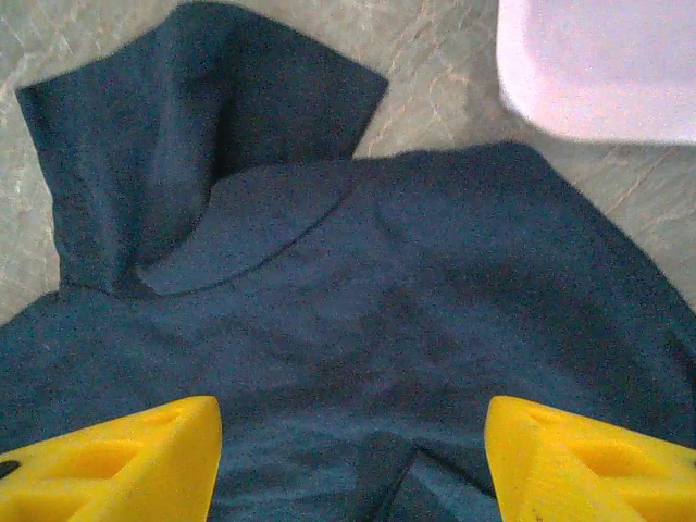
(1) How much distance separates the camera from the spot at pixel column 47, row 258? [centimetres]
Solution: The distance between the lens and the spot at pixel column 47, row 258 is 22.1 centimetres.
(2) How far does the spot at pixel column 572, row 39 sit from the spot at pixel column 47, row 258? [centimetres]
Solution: The spot at pixel column 47, row 258 and the spot at pixel column 572, row 39 sit about 26.1 centimetres from each other.
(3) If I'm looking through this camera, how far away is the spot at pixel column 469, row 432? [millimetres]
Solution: The spot at pixel column 469, row 432 appears at a camera distance of 189 millimetres.
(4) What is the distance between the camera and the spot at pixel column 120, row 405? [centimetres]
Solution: Along the camera's viewing axis, the spot at pixel column 120, row 405 is 23.0 centimetres out.
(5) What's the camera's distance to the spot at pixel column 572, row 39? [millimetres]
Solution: In camera coordinates, the spot at pixel column 572, row 39 has a depth of 150 millimetres.
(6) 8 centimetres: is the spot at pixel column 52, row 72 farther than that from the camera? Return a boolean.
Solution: true
